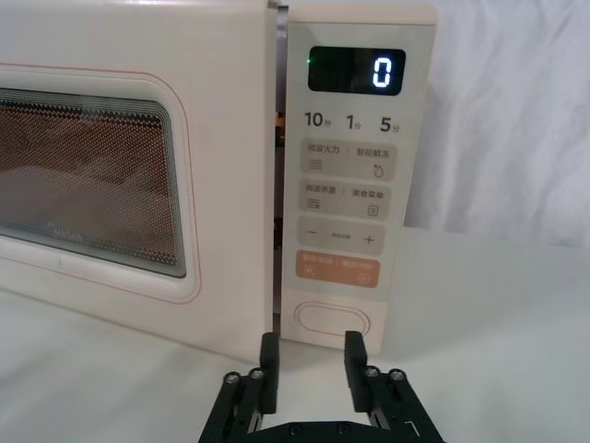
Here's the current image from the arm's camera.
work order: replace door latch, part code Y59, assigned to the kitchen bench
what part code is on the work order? the part code is Y59.
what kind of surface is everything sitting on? a smooth white surface
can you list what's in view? a microwave, gripper fingers, white fabric backdrop
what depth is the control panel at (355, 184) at 23.2 centimetres
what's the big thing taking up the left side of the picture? a cream microwave
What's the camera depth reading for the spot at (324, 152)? 22.8 centimetres
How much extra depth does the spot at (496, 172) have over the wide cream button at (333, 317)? 27.4 centimetres
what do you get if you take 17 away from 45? 28
